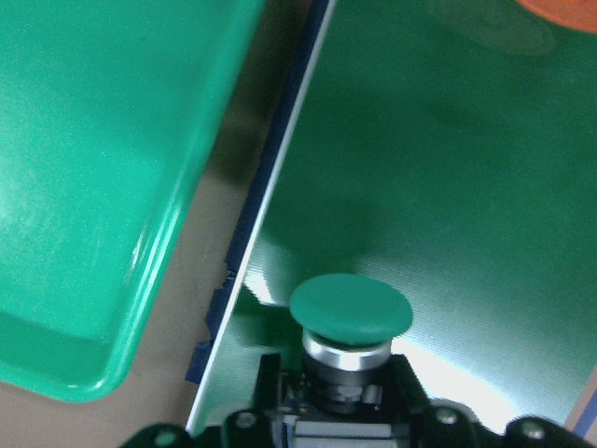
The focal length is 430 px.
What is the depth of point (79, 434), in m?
0.26
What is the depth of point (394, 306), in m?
0.15
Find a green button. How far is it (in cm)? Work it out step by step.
Location: (353, 310)
Edge pixels: (292, 294), (410, 324)
Size in the image = √((410 − 292)² + (324 − 294)²) = 122 px
Physical size ≈ 4.2 cm
Depth = focal length × physical size / size in the image = 430 × 4.2 / 122 = 14.8 cm
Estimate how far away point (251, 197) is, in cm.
20.6
